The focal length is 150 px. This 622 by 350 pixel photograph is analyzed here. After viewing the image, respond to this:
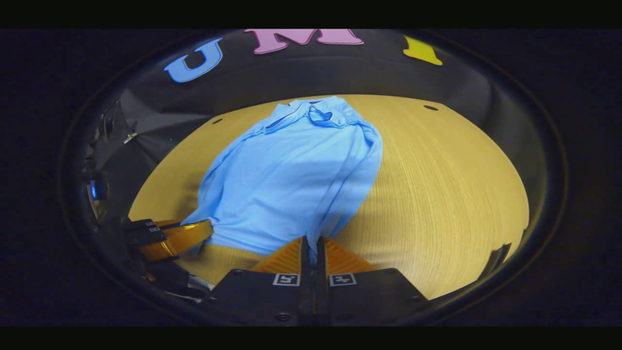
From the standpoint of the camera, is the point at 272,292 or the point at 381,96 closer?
the point at 272,292

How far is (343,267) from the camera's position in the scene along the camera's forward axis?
8.5 centimetres

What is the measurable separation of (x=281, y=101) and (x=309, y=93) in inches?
5.40

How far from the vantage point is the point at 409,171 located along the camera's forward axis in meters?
0.195

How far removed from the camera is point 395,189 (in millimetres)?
179

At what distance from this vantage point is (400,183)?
0.602 ft

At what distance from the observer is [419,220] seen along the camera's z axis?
5.61 inches

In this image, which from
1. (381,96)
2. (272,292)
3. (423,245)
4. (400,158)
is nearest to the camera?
(272,292)

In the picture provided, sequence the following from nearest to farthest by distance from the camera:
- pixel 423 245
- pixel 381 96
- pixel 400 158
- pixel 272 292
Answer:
1. pixel 272 292
2. pixel 423 245
3. pixel 400 158
4. pixel 381 96

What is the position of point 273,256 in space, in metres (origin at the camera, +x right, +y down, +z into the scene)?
(-0.030, 0.063, 0.101)

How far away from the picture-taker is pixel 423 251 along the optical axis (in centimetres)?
11.5

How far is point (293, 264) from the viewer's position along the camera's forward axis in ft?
0.297

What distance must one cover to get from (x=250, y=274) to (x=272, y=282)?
0.054 ft

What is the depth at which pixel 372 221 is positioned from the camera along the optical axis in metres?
0.157

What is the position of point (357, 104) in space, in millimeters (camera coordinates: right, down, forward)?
(162, -326, 413)

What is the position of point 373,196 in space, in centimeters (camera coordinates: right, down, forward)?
(8.0, 1.4, 17.8)

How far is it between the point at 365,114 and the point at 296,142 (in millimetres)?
236

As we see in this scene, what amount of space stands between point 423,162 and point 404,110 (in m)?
0.339

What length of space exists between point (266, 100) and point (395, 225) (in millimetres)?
751

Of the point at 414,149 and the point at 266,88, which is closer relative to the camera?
the point at 414,149

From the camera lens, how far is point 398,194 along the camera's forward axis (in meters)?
0.173

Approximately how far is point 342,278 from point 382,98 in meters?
0.687

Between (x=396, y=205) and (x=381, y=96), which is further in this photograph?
(x=381, y=96)
